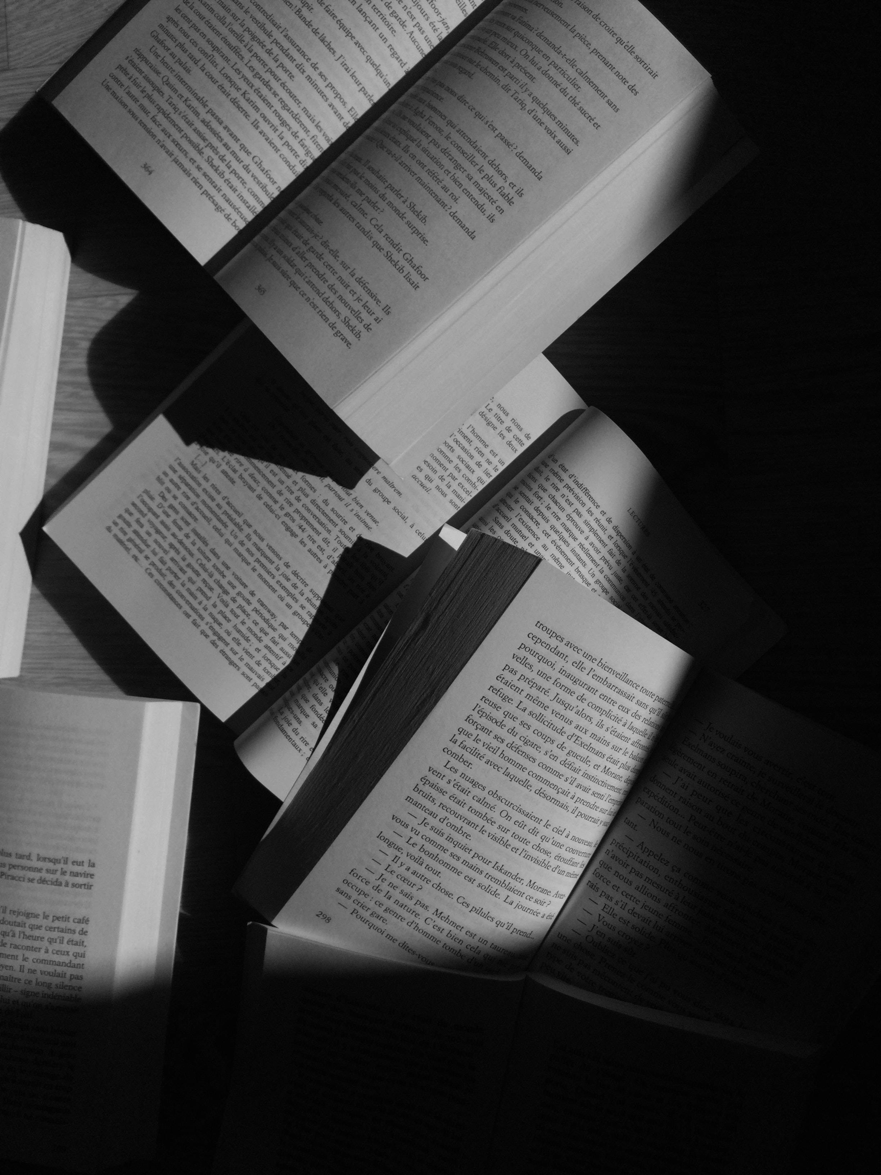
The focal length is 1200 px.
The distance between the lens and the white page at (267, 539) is 491 millimeters.
